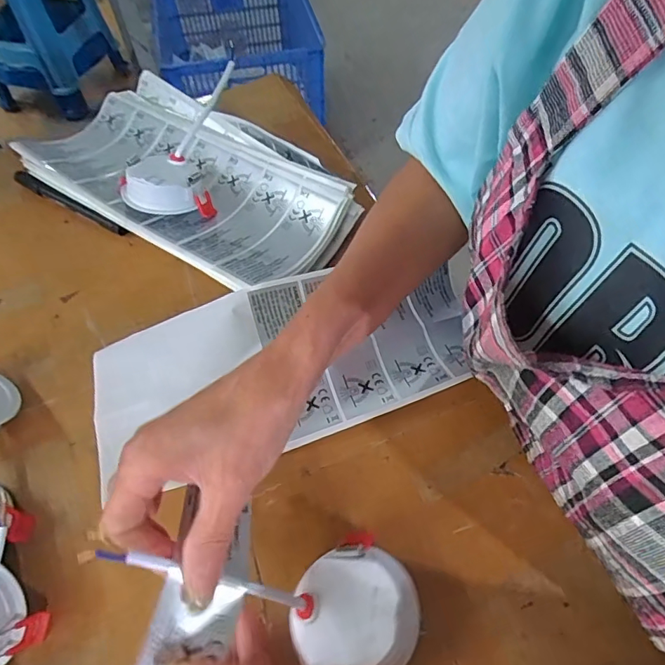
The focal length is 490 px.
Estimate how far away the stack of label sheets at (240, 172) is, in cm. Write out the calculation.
Endpoints: (10, 144), (361, 212)
Actual size ≈ 33.7 cm
Size in the image = √((361 - 10)² + (212 - 144)²) = 358 px
Depth = focal length × actual size / size in the image = 490 × 33.7 / 358 = 46.1 cm
